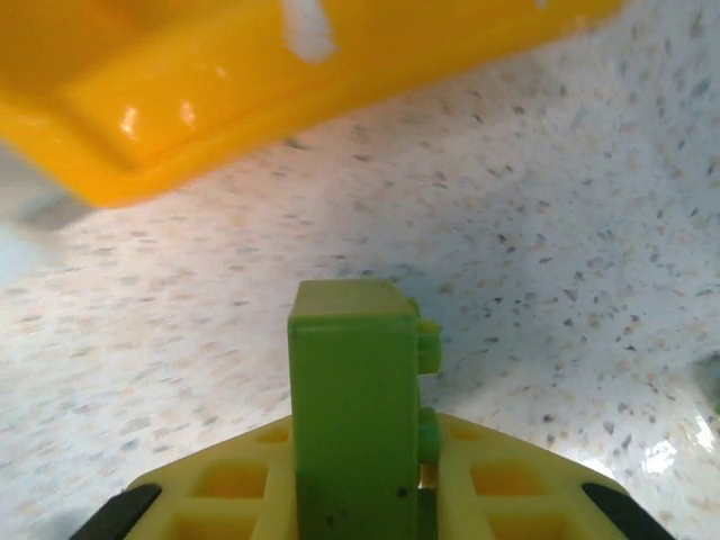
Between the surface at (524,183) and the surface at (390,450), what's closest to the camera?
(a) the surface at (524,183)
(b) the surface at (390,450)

b

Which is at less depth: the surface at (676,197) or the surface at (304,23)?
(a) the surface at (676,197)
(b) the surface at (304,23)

b

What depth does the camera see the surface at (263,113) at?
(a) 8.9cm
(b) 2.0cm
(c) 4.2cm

a

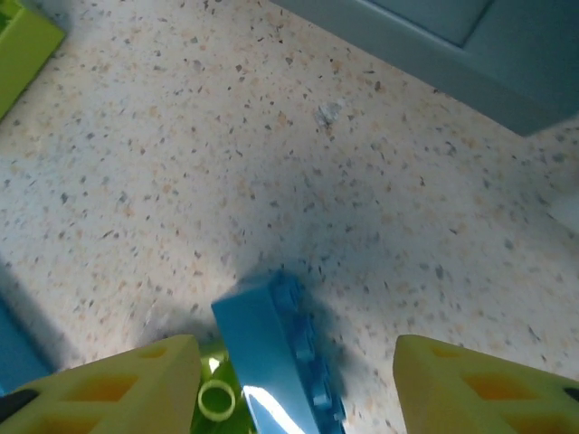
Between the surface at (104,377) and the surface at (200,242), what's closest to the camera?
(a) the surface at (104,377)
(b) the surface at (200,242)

a

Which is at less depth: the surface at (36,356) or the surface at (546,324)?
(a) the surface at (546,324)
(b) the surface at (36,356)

a

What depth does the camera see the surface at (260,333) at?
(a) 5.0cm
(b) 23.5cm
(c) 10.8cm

c

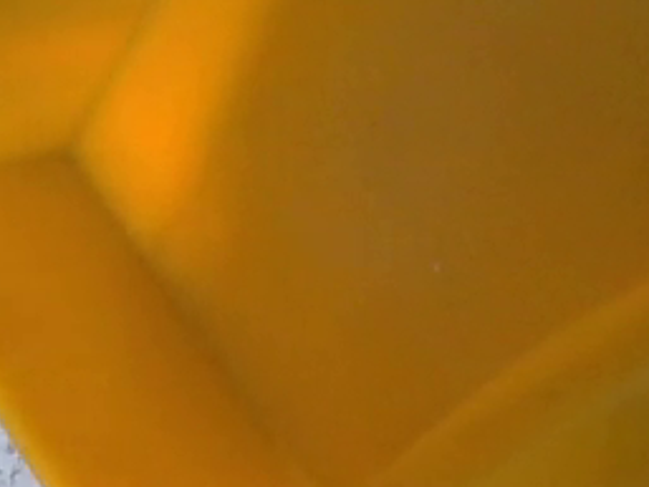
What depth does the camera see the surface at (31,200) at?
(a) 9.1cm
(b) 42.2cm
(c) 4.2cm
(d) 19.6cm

d

